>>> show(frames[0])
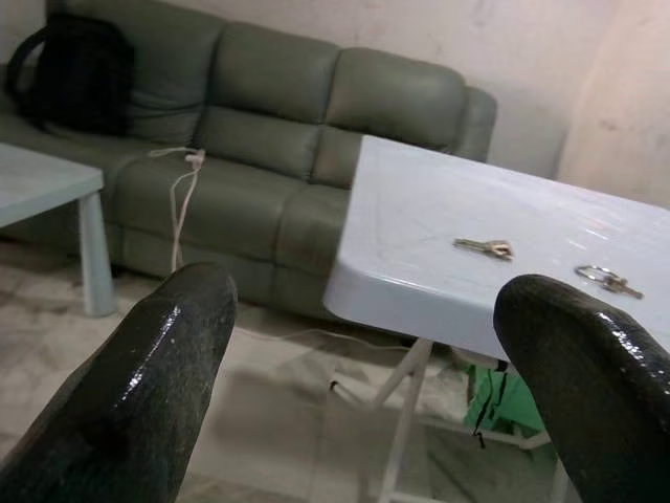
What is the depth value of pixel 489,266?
41.0 cm
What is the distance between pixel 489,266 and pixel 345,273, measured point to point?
16.2 cm
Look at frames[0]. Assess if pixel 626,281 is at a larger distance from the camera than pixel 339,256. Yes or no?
Yes
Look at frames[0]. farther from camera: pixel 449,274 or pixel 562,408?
Pixel 449,274
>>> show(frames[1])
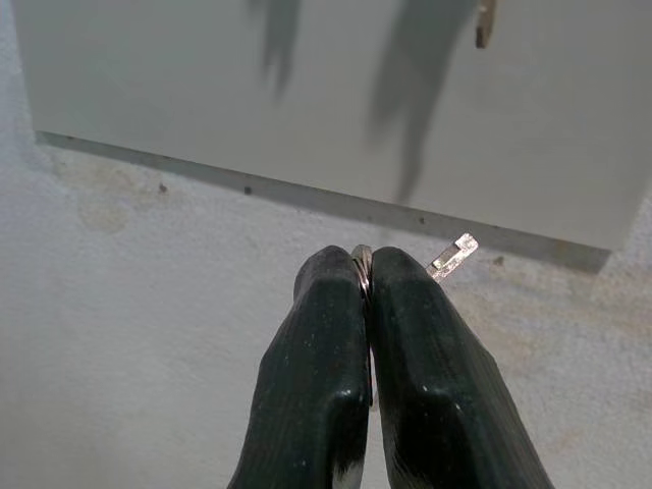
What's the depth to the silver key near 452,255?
13.6 cm
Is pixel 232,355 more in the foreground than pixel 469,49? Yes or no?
No
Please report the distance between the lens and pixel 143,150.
21.5 cm
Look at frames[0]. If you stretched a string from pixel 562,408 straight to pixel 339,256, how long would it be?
27.8 cm
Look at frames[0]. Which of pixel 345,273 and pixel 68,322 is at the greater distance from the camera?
Pixel 68,322
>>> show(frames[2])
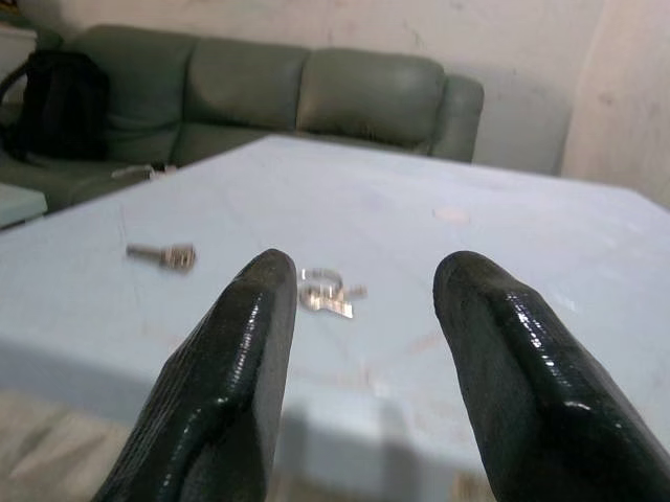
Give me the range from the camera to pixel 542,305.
7.1 cm
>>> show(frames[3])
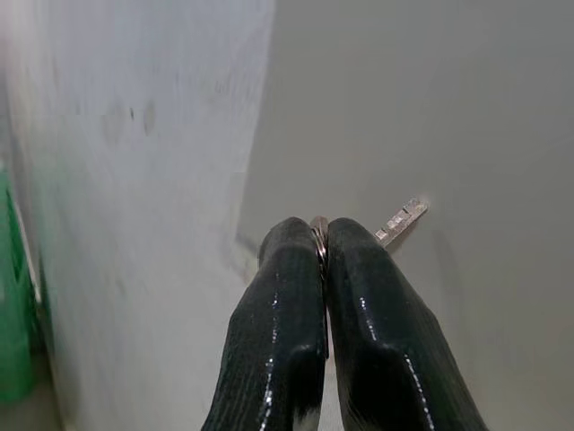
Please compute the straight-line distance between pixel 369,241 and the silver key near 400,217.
4.3 cm
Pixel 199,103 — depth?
22.6 cm
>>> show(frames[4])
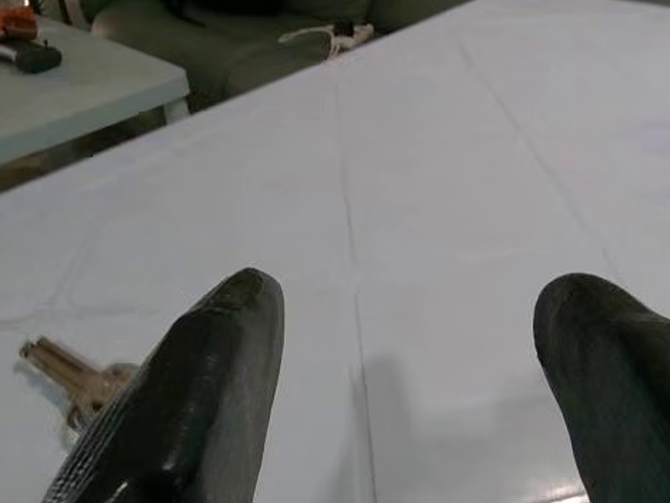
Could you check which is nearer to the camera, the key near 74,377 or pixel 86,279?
The key near 74,377
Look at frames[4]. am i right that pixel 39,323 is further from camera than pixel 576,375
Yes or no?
Yes
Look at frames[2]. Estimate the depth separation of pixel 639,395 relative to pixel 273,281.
16.7 cm
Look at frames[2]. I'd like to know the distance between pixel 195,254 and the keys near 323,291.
10.8 cm
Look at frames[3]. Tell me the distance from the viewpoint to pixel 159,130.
27.7 cm
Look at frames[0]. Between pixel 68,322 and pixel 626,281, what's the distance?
126.2 cm
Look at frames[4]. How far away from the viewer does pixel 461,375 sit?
17.9 cm
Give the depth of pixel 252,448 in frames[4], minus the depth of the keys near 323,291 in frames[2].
-23.3 cm
